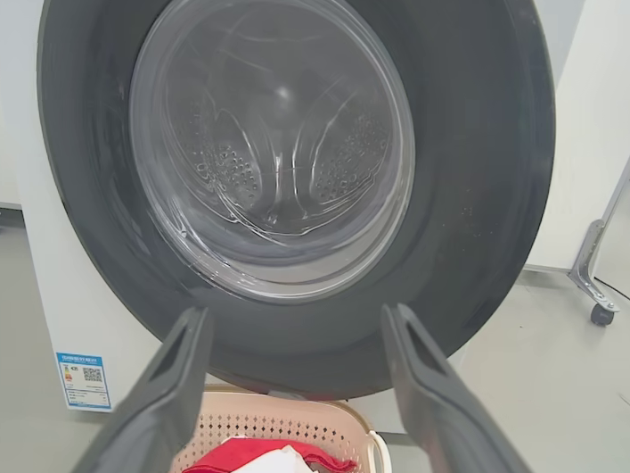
Pixel (80,187) vs pixel (60,302), which is nearer the lens? -> Pixel (80,187).
Pixel (3,405) vs pixel (581,326), which is nearer the lens? -> Pixel (3,405).
Pixel (507,48) vs pixel (44,354), which is nearer the lens? -> Pixel (507,48).
distance camera pixel (58,115) -> ~351 mm.
Between pixel (58,115) and pixel (44,354), how far is it? -> ~495 mm.
I want to know how far pixel (3,405) is from pixel (80,187). -> ~410 mm.
